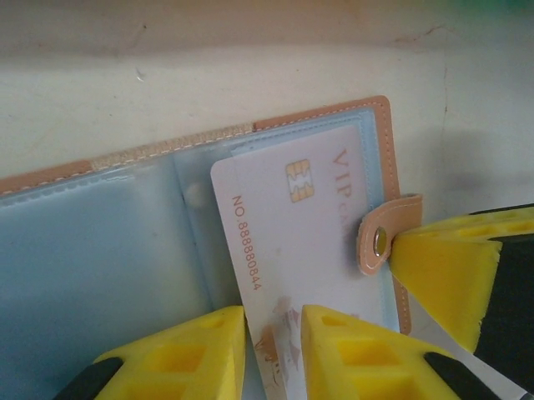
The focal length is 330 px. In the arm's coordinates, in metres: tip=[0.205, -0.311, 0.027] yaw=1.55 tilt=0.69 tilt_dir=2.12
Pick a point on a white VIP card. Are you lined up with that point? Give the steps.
White VIP card: pixel (284, 242)
Going straight down, the gripper lands at: (265, 316)
Error right in the picture ≈ 0.007 m
Error up in the picture ≈ 0.022 m
Picture right, in the arm's axes = (cos(yaw), sin(yaw)) = (cos(1.55), sin(1.55)) = (0.021, 1.000)
Picture up, in the arm's axes = (-sin(yaw), cos(yaw)) = (-1.000, 0.021)
Move = error right × picture right + error up × picture up = 0.007 × (0.021, 1.000) + 0.022 × (-1.000, 0.021) = (-0.022, 0.007) m
Goal = tip + move = (0.205, -0.311) + (-0.022, 0.007) = (0.183, -0.304) m
Distance to move = √((-0.022)² + 0.007²) = 0.023 m
Lined up (within 0.02 m)? 0.023 ≥ 0.02, so no
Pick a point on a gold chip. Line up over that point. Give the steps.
Gold chip: pixel (299, 181)
Going straight down, the gripper lands at: (265, 316)
Error right in the picture ≈ 0.012 m
Error up in the picture ≈ 0.039 m
Picture right, in the arm's axes = (cos(yaw), sin(yaw)) = (cos(1.55), sin(1.55)) = (0.021, 1.000)
Picture up, in the arm's axes = (-sin(yaw), cos(yaw)) = (-1.000, 0.021)
Move = error right × picture right + error up × picture up = 0.012 × (0.021, 1.000) + 0.039 × (-1.000, 0.021) = (-0.039, 0.013) m
Goal = tip + move = (0.205, -0.311) + (-0.039, 0.013) = (0.166, -0.298) m
Distance to move = √((-0.039)² + 0.013²) = 0.041 m
Lined up to begin with (within 0.02 m)? 0.041 ≥ 0.02, so no
